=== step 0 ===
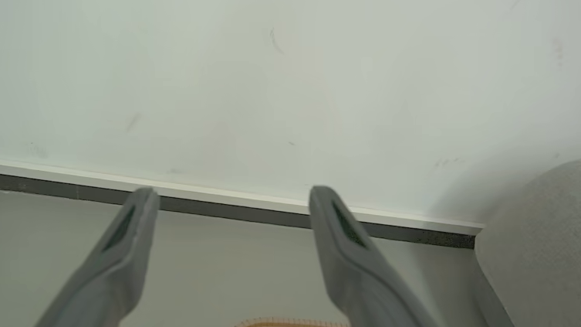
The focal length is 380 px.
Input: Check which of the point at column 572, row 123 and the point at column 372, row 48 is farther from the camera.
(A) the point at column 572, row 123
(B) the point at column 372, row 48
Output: A
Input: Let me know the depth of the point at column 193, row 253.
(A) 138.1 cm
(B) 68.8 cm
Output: B
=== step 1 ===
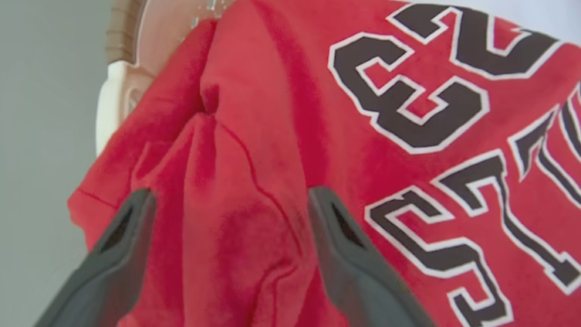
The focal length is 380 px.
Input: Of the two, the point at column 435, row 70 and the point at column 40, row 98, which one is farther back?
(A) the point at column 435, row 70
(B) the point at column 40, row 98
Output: B
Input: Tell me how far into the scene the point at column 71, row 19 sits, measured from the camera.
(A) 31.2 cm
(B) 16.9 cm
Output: A
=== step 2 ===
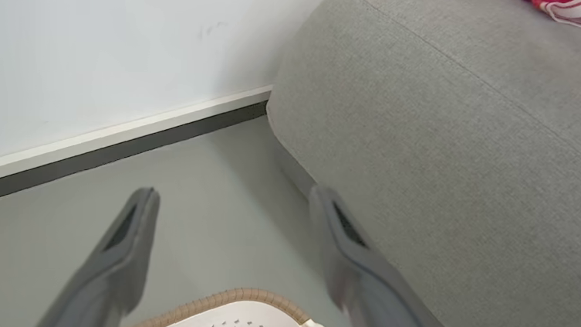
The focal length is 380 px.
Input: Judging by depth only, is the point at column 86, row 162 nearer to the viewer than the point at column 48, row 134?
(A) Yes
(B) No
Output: B
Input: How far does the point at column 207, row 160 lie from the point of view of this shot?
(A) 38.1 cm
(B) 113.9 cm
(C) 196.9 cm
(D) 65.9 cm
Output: D
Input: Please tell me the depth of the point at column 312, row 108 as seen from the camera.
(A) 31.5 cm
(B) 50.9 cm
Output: B
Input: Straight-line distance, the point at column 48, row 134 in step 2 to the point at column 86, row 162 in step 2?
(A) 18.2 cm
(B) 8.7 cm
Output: B
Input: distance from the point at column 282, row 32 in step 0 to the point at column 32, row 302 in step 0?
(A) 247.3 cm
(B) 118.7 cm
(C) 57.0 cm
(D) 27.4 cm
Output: C
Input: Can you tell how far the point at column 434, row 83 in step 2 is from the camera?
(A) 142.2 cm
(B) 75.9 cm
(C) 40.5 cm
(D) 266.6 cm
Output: C
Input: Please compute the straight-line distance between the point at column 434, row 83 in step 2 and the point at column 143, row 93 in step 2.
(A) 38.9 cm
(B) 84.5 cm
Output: A
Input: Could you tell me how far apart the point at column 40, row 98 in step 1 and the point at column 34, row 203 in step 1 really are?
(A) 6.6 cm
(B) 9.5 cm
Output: B
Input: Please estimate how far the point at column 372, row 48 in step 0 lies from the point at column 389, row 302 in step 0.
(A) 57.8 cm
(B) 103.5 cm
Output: A
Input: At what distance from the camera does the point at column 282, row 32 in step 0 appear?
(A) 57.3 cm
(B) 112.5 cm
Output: A
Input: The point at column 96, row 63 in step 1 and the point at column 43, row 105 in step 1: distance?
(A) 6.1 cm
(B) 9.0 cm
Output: A
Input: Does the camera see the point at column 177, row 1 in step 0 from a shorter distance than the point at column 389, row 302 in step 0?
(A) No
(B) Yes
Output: A
